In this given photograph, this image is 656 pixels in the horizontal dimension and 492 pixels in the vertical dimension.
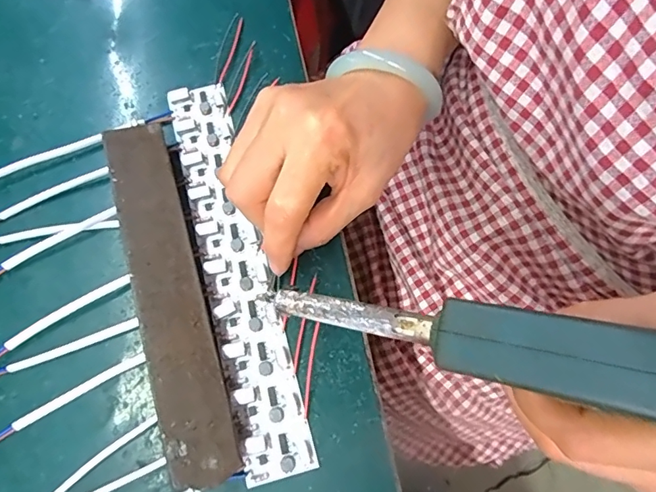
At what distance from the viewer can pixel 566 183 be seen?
0.245 m

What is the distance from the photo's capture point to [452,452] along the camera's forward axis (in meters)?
0.487

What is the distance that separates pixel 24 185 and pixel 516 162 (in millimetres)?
316

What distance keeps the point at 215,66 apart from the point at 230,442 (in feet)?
0.778

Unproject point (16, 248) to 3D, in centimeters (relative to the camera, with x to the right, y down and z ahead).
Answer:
(-18.4, 0.2, 27.2)

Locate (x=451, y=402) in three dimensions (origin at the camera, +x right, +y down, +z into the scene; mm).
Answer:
(96, 122, 377)

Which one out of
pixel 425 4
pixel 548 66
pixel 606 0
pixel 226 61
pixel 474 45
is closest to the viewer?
pixel 606 0

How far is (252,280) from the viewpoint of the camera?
273mm

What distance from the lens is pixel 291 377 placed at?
0.258 meters

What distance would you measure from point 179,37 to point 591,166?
271 mm

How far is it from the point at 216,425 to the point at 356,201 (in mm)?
134

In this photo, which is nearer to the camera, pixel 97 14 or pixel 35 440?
pixel 35 440

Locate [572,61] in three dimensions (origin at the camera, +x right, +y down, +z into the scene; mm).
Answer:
(103, -78, 201)

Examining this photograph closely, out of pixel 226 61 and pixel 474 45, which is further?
pixel 226 61

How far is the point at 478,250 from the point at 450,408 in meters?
0.138

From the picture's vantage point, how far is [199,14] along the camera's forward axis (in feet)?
1.083

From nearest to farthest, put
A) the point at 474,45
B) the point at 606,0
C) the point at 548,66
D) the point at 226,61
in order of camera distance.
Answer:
the point at 606,0 → the point at 548,66 → the point at 474,45 → the point at 226,61

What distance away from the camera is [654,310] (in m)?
0.197

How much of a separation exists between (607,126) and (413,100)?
3.65 inches

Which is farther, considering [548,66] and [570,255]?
[570,255]

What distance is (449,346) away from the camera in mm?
177

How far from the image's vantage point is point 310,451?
0.248 metres

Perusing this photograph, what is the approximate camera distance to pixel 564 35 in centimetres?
20.1
